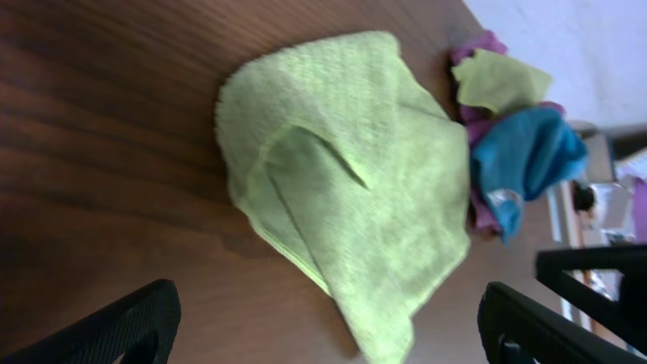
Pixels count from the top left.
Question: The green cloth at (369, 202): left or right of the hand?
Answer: Right.

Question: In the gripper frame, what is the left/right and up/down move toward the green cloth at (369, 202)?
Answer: Right 29 millimetres; down 34 millimetres.

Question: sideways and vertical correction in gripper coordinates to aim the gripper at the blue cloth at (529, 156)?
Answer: Right 245 millimetres; down 72 millimetres.

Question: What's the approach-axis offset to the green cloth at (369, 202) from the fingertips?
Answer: About 117 millimetres.

